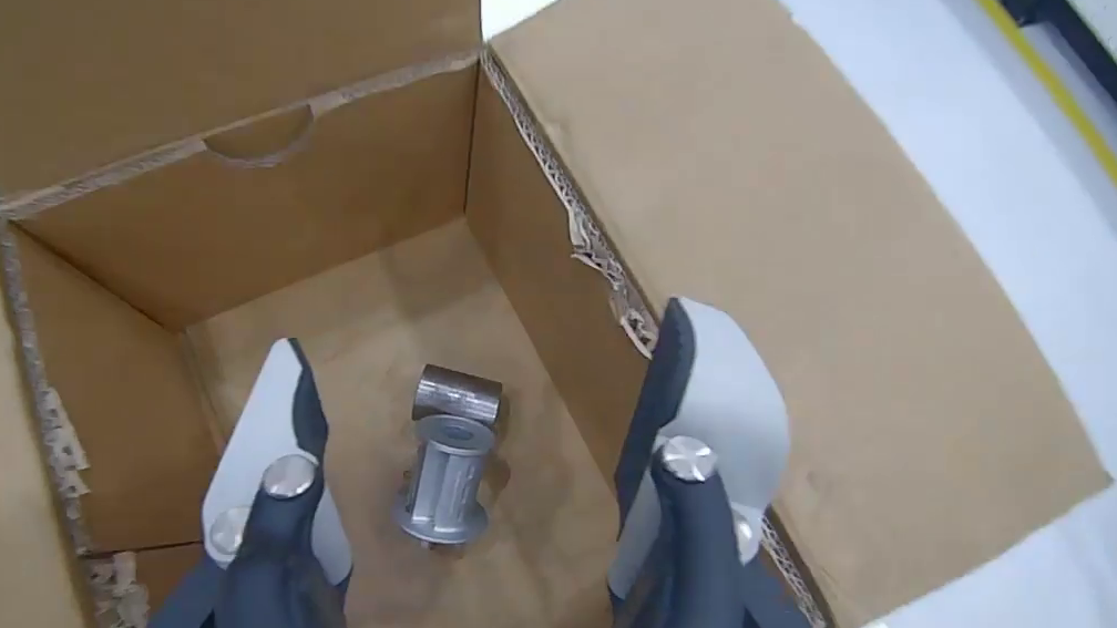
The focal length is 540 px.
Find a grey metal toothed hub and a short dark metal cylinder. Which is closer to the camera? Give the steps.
Grey metal toothed hub: pixel (443, 492), depth: about 27.5 cm
Short dark metal cylinder: pixel (458, 394), depth: about 31.6 cm
Compare the depths: 27.5 < 31.6
Closer: grey metal toothed hub
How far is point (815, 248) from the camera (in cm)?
21.7
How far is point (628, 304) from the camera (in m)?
0.231
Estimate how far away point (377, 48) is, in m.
0.241
